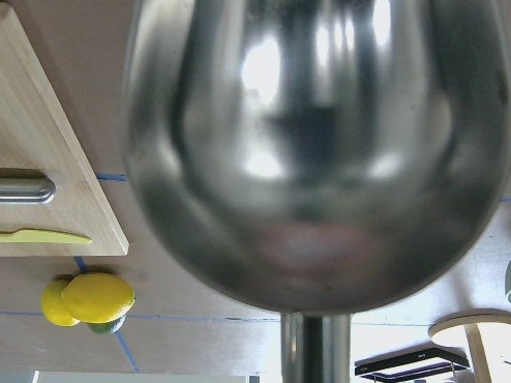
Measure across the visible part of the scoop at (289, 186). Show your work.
Physical span ≈ 8.1 cm
Endpoints: (133, 186), (501, 186)
Apparent span = 501 - 133 = 368 px
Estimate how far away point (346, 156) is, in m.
0.091
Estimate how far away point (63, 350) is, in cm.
96.3
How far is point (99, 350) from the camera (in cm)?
96.4
